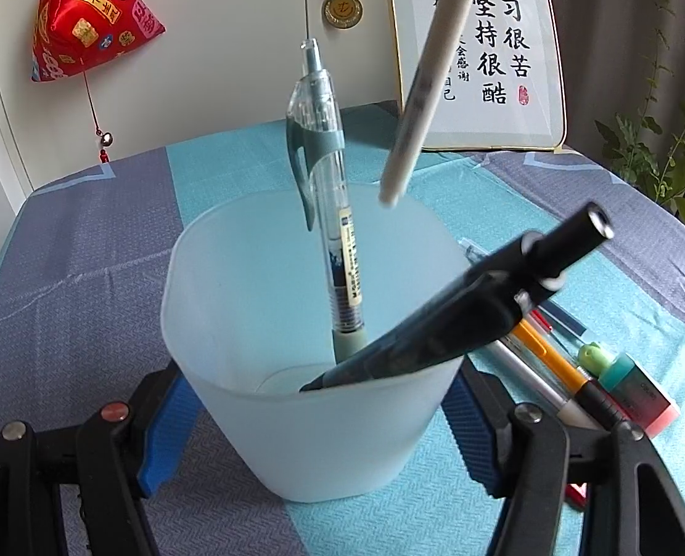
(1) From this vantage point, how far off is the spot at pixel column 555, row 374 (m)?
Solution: 0.156 m
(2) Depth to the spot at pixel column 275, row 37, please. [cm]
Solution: 49.5 cm
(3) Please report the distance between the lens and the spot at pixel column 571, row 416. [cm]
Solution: 14.1 cm
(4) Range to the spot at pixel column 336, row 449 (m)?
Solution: 0.085 m
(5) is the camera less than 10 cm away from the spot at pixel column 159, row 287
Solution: no
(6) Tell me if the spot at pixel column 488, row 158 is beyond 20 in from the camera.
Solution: no
